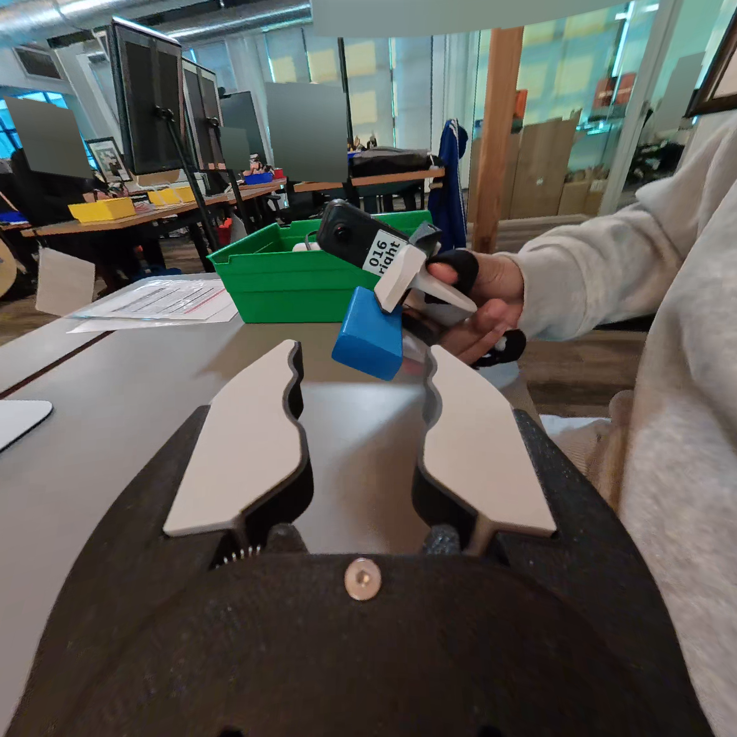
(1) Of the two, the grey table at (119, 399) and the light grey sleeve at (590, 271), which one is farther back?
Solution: grey table
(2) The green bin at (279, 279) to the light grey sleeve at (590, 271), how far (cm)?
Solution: 34.2
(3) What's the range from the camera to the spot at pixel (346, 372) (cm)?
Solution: 33.3
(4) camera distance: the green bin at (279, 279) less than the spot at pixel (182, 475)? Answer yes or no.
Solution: No
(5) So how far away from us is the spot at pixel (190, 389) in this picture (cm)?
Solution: 34.0
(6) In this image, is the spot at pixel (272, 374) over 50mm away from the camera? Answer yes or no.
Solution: Yes
